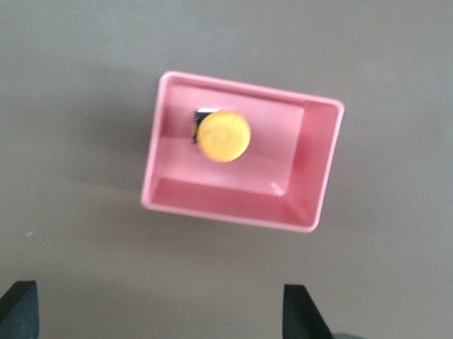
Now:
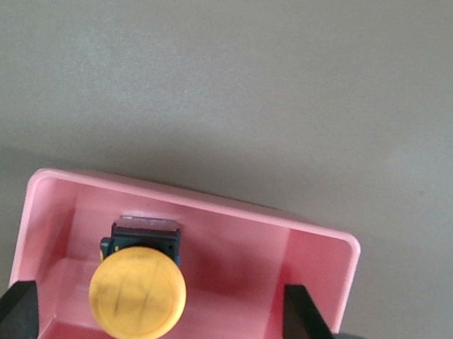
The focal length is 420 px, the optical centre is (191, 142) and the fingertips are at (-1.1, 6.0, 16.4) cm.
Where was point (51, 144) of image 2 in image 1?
[152, 65]
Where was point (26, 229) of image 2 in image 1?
[161, 105]
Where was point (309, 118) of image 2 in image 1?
[313, 40]
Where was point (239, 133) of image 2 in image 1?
[269, 52]
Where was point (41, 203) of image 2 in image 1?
[164, 93]
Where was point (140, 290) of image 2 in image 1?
[226, 131]
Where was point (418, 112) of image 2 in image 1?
[384, 34]
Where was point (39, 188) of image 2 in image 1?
[165, 83]
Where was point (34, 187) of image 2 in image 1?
[164, 81]
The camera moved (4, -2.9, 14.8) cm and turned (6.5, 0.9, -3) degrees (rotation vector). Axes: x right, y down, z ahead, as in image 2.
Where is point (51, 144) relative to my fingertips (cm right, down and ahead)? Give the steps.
In image 1: (152, 65)
Lens distortion: small
Without the rotation = (152, 65) rotated by (-6.5, -0.9, 3) degrees = (149, 111)
Shift in x = 149 − 51 = 98 px
Pixels from centre = 149 − 191 = -42 px
Depth = (focal length × move right − pixels from centre × move ahead) ÷ shift = (420 × 4 − (-42) × 14.8) ÷ 98 = (1680 − (-621.6)) ÷ 98 = 2301.6 ÷ 98 = 23.5 cm
Right of the camera = (x − centre x) × depth ÷ focal length = (51 − 191) × 23.5 ÷ 420 = -7.8 cm
Down from the camera = (y − centre y) × depth ÷ focal length = (144 − 142) × 23.5 ÷ 420 = 0.1 cm
From the fingertips = (right, down, depth) − fingertips = (-7.8, 0.1, 23.5) − (-1.1, 6.0, 16.4) = (-6.7, -5.9, 7.1) cm
Between the fingers? no
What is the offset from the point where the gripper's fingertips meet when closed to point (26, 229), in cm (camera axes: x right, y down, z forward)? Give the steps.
In image 1: (161, 105)
Lens distortion: small
Without the rotation = (161, 105) rotated by (-6.5, -0.9, 3) degrees = (155, 151)
Shift in x = 155 − 26 = 129 px
Pixels from centre = 155 − 191 = -36 px
Depth = (focal length × move right − pixels from centre × move ahead) ÷ shift = (420 × 4 − (-36) × 14.8) ÷ 129 = (1680 − (-532.8)) ÷ 129 = 2212.8 ÷ 129 = 17.2 cm
Right of the camera = (x − centre x) × depth ÷ focal length = (26 − 191) × 17.2 ÷ 420 = -6.8 cm
Down from the camera = (y − centre y) × depth ÷ focal length = (229 − 142) × 17.2 ÷ 420 = 3.6 cm
From the fingertips = (right, down, depth) − fingertips = (-6.8, 3.6, 17.2) − (-1.1, 6.0, 16.4) = (-5.7, -2.4, 0.8) cm
Between the fingers? no
